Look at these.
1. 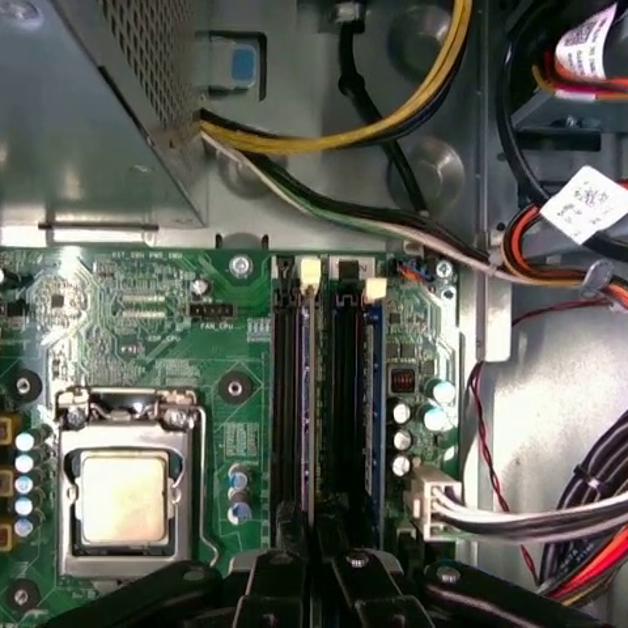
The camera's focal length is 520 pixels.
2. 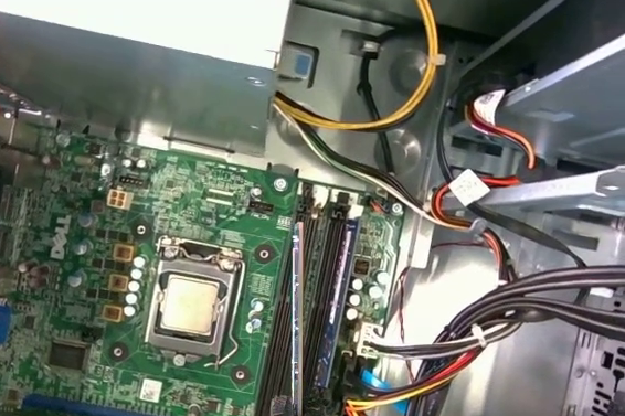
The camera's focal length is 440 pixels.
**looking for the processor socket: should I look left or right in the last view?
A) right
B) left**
B

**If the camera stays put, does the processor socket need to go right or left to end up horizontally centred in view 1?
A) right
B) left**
A

